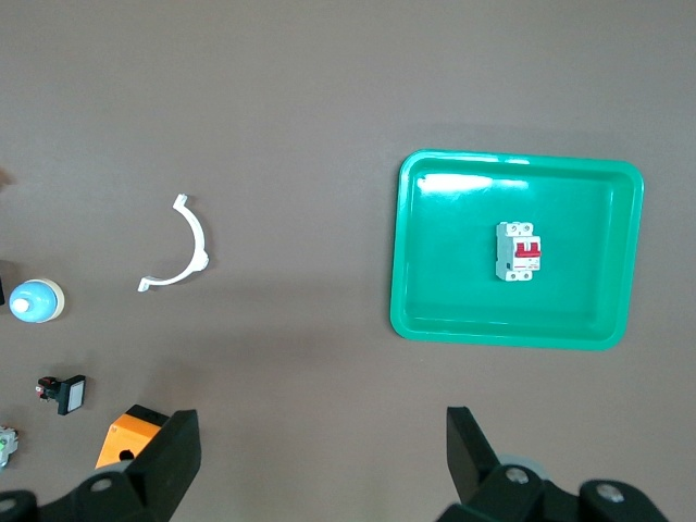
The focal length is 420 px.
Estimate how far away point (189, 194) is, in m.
0.599
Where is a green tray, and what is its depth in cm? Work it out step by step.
Pixel: (445, 289)
Edges: (394, 243), (635, 258)
Span in the image = √((635 − 394)² + (258 − 243)²) = 241 px
Physical span ≈ 33.2 cm
Distance from the camera = focal length × physical span / span in the image = 420 × 33.2 / 241 = 57.9 cm
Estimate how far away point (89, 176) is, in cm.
59.9
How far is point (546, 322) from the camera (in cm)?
61.2
